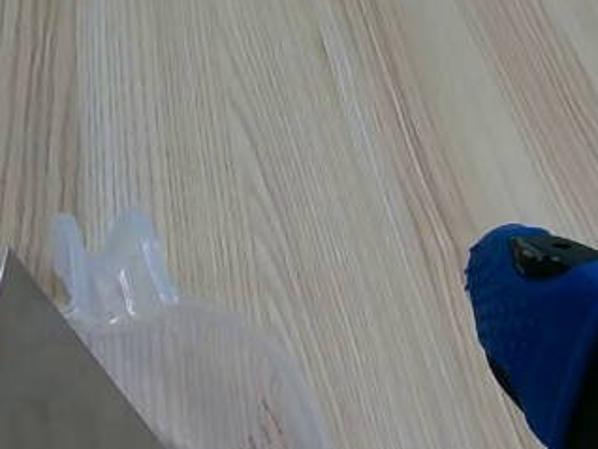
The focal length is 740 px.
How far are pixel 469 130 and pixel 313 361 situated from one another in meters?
0.179

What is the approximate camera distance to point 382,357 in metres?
0.316

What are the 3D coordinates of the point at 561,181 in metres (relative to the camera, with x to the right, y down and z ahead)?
(0.143, -0.024, 0.417)

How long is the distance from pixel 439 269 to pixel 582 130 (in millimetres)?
159

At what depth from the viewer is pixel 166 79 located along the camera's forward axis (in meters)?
0.367

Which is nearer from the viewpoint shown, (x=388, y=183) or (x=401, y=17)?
(x=388, y=183)

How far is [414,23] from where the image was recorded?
1.501ft

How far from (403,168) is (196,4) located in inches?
5.72

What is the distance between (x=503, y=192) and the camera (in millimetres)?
397

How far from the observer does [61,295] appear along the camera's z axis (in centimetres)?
28.4

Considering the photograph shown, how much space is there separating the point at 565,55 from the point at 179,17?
252mm

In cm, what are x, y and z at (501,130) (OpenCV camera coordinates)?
(11.3, -5.3, 42.6)

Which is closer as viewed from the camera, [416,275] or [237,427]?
[237,427]

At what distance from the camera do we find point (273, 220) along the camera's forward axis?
33.9cm

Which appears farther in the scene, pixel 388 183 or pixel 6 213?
pixel 388 183

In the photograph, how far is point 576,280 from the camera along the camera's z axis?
93mm

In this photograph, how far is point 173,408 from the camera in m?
0.273

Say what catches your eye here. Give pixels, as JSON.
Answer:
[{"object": "flat metal strip", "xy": [68, 444]}]
